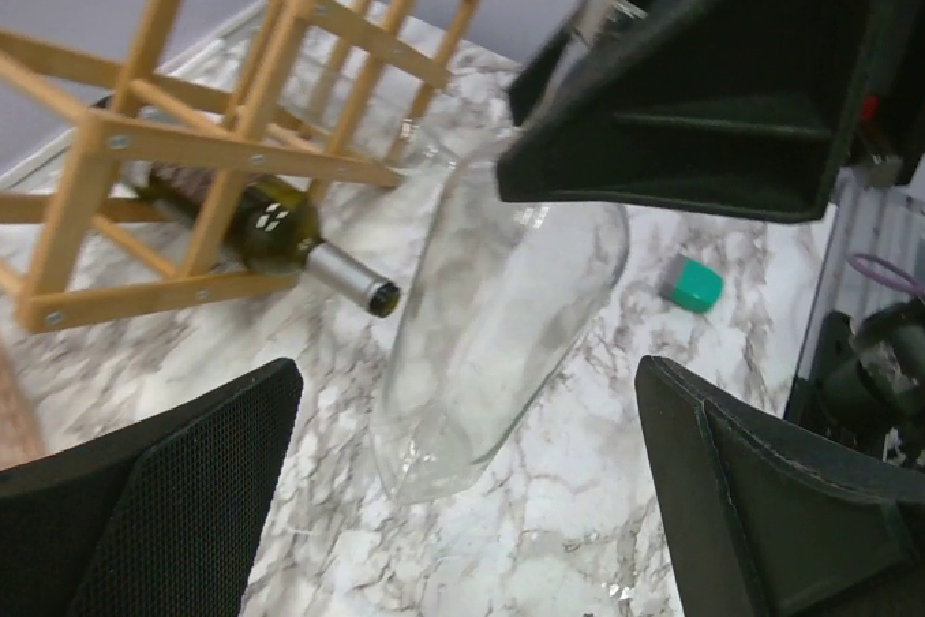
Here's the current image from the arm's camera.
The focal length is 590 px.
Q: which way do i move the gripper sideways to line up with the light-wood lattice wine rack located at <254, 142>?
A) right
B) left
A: B
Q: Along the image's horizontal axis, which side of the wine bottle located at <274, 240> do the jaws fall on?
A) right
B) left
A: A
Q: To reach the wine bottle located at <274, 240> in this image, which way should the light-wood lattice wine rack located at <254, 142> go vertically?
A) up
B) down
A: B
